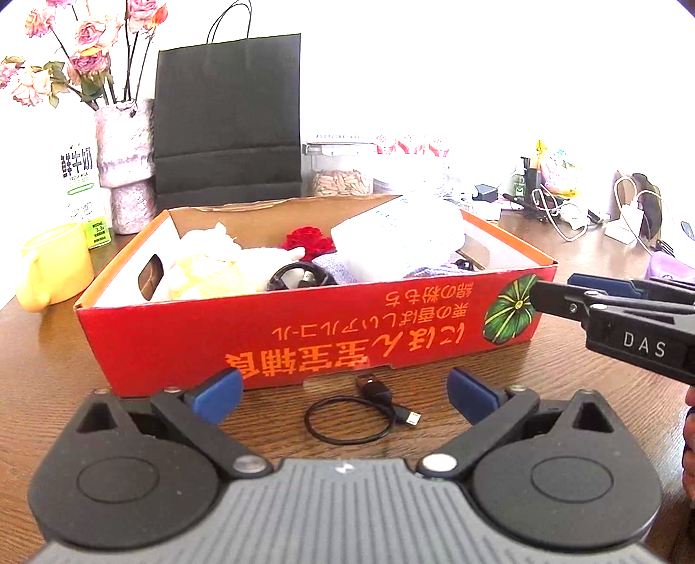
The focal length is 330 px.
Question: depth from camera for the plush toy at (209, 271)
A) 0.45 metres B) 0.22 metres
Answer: B) 0.22 metres

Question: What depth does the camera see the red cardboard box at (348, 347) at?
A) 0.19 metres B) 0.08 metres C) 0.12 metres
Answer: A) 0.19 metres

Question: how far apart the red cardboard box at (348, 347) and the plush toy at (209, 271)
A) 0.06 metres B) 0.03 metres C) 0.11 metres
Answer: C) 0.11 metres

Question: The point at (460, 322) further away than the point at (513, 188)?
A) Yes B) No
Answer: B) No

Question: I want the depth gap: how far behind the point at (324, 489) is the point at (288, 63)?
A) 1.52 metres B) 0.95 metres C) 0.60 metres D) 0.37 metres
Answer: D) 0.37 metres

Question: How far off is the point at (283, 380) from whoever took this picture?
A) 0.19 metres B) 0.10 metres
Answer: A) 0.19 metres

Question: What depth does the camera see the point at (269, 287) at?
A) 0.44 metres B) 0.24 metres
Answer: B) 0.24 metres

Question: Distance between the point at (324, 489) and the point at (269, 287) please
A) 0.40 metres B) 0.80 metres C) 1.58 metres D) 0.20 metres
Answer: D) 0.20 metres

